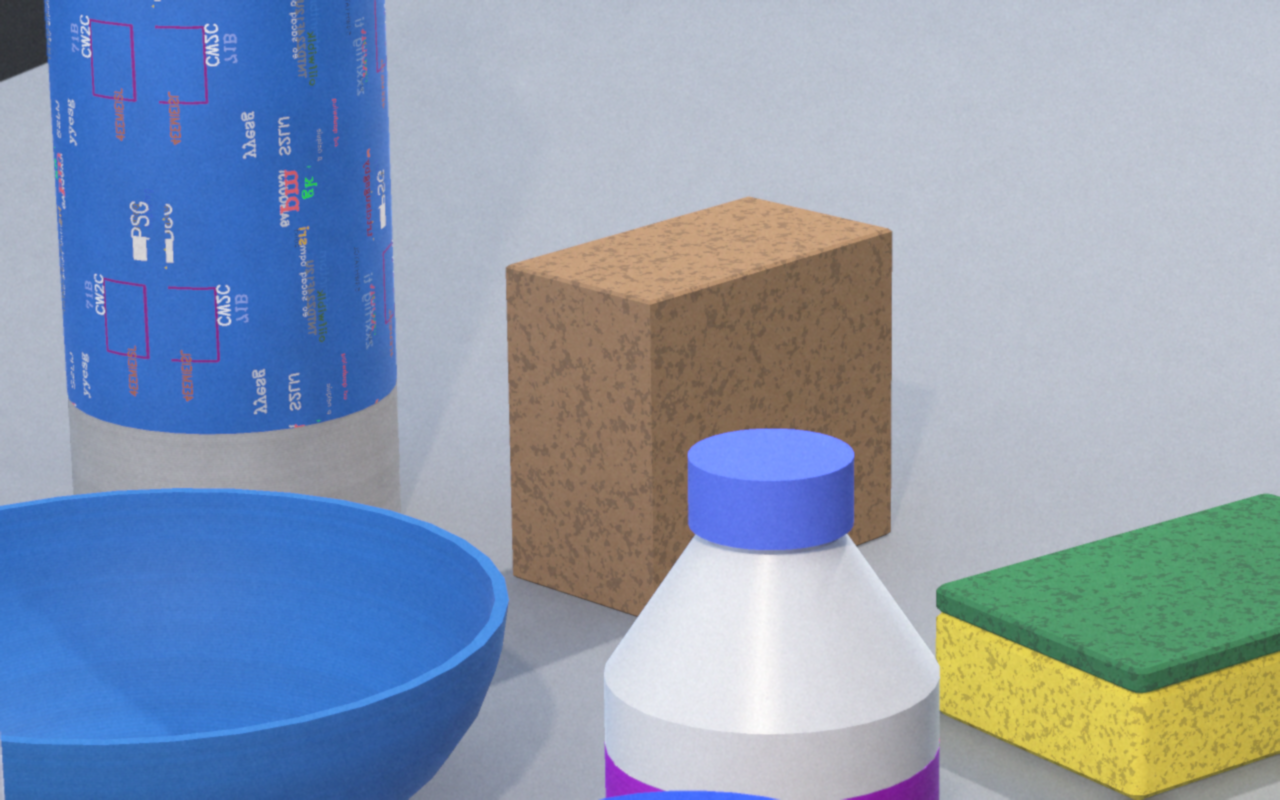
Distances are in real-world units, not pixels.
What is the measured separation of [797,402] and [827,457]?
1.087 feet

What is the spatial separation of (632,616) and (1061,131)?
52.5 centimetres

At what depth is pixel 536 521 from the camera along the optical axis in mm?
1092

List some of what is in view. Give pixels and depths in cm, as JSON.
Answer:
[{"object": "box", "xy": [685, 374], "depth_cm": 105.9}, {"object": "sponge", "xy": [1127, 650], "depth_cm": 95.8}]

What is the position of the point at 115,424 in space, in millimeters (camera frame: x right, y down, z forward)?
(-137, 6, 1102)

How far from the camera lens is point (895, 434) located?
1214mm

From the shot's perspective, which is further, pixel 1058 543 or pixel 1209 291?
pixel 1209 291

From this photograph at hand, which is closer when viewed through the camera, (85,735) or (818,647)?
(818,647)

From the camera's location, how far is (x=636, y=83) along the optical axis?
163.4cm

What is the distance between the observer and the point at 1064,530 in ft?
3.718

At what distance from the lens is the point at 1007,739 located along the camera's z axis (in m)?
0.988

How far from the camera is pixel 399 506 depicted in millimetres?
1142

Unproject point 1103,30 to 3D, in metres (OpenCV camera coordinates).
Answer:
(0.187, -0.149, 1.711)

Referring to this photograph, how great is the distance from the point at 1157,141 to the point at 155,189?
21.94 inches

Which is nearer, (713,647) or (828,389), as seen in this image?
(713,647)

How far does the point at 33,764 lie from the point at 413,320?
48.7 centimetres

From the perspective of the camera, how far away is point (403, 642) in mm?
978

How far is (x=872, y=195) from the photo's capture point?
4.819ft
